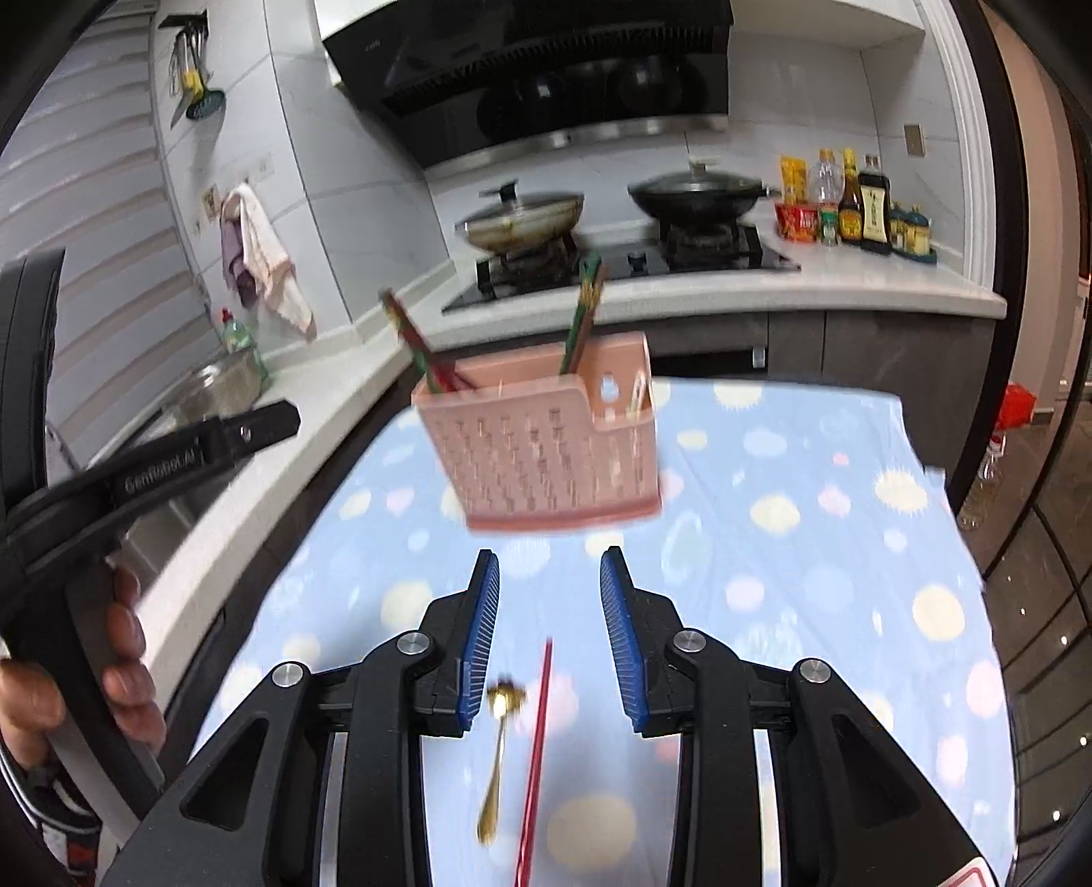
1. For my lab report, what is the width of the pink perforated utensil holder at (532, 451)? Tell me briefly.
Around 0.175m, I'd say.
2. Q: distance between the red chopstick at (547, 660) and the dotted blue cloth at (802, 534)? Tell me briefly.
About 0.229m, straight-line.
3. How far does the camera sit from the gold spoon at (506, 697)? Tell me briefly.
About 0.247m.
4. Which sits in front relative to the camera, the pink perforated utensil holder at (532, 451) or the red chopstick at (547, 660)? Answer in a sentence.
The red chopstick is closer to the camera.
